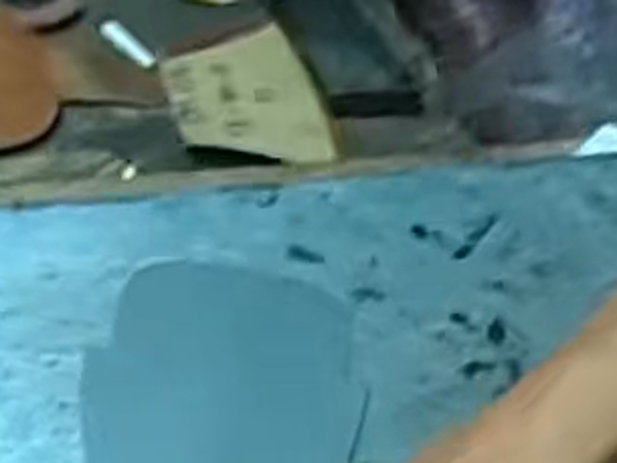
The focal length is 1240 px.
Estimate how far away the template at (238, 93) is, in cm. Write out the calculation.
Endpoints: (270, 20), (321, 164)
Real span ~ 7.9 cm
Apparent span = sqrt((321 - 270)**2 + (164 - 20)**2) = 153 px
Distance from the camera = focal length * real span / apparent span = 1240 * 7.9 / 153 = 64.0 cm
